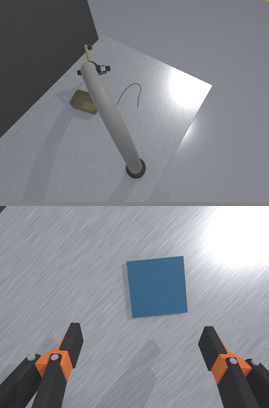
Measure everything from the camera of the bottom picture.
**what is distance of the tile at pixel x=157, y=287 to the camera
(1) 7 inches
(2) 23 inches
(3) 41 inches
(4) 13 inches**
1

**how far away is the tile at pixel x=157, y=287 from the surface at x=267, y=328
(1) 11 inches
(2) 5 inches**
2

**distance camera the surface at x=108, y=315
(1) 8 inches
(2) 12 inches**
1

